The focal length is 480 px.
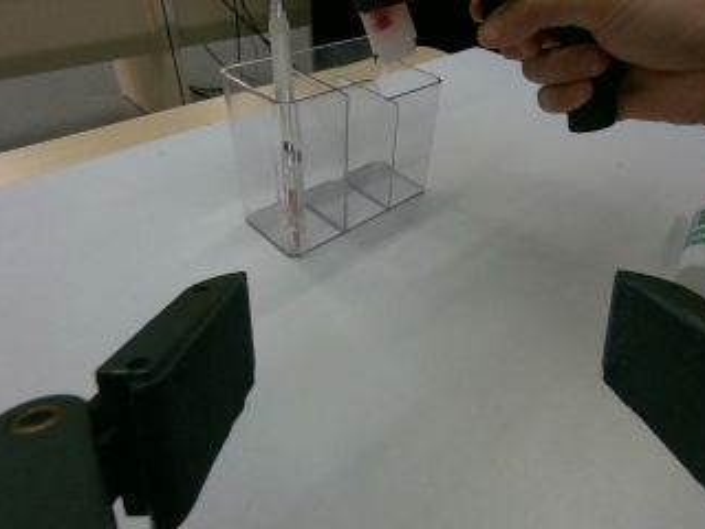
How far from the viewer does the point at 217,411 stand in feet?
0.27

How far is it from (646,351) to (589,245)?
26.7cm

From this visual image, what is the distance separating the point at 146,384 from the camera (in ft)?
0.21

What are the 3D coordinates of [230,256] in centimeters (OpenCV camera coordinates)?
(-7.6, -0.5, 30.6)

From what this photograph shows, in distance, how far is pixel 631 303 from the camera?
85mm

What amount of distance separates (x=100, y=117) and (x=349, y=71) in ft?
6.50

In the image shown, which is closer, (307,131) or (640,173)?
(307,131)

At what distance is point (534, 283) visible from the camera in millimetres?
293

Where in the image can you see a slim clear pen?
(285, 133)

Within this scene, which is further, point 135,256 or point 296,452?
point 135,256

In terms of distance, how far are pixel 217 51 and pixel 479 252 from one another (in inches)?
88.66

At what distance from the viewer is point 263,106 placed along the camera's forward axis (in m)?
0.25

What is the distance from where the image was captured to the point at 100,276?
0.29 m

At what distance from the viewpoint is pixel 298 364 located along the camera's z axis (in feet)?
0.80

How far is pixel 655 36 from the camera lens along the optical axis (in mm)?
199

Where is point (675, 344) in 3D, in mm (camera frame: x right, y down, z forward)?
(54, 13, 75)

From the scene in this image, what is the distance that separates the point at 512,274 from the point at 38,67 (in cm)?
163.4

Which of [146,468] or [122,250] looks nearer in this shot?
[146,468]
